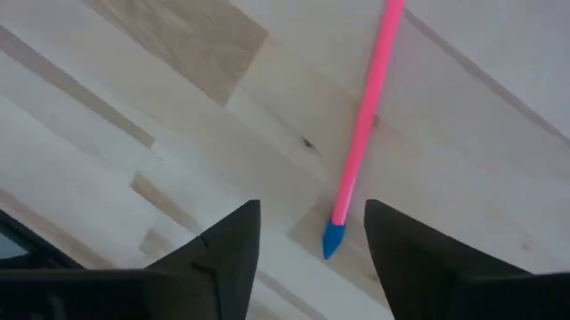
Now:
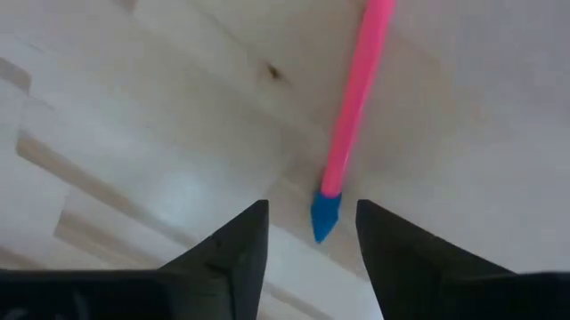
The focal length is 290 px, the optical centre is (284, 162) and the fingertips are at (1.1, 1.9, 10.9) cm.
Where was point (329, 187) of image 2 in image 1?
[336, 217]
